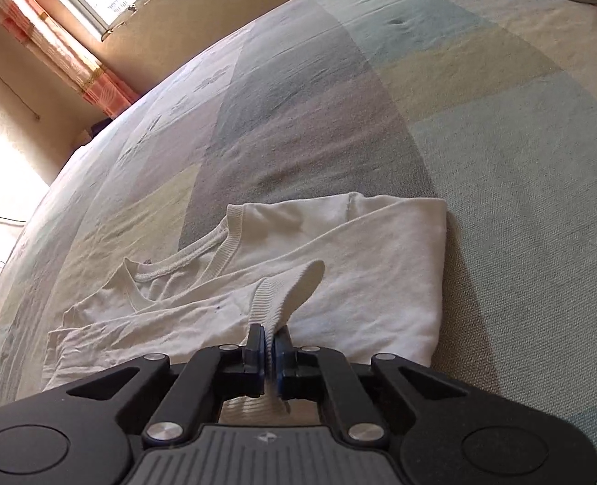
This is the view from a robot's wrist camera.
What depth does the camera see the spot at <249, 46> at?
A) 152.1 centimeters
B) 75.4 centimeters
B
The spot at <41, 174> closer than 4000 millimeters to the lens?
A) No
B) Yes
B
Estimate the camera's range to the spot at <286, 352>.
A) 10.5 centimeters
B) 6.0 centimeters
A
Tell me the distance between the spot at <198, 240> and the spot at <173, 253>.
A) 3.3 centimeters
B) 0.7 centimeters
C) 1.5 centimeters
A
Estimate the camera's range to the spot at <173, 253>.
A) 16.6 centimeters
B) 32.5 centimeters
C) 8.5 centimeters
B
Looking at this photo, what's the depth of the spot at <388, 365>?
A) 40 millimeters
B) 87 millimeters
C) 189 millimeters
B
